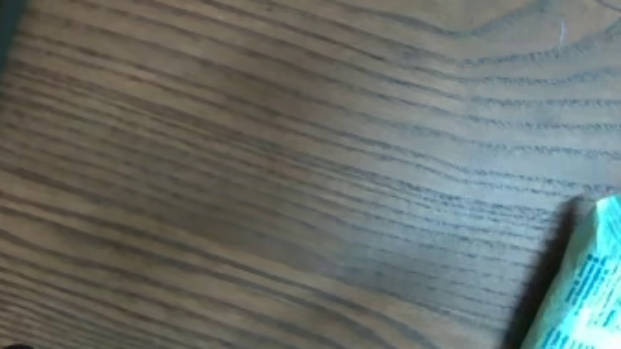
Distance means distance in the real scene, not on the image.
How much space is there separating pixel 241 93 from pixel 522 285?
121 mm

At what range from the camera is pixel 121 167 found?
22.0 cm

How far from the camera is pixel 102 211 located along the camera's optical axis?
21.9cm

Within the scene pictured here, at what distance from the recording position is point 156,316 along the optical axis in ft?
0.709

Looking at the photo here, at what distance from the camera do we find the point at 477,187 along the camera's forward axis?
0.211 metres

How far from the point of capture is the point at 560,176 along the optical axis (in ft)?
0.686

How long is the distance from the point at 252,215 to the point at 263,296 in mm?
29

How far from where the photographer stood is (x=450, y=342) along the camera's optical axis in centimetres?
20.9

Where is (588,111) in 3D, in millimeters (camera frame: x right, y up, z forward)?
(100, 22, 210)

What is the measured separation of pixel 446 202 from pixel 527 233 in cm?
3.1

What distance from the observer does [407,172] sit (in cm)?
21.3

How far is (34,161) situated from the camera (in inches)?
8.73

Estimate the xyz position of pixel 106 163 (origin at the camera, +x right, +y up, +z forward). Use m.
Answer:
(-0.073, 0.004, 0.220)

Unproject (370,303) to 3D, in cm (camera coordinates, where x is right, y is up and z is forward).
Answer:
(2.1, -4.6, 21.1)

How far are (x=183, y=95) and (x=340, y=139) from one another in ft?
0.194

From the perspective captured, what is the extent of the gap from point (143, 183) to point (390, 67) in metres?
0.098

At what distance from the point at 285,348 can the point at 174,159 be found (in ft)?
0.255

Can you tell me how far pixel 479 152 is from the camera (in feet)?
0.694
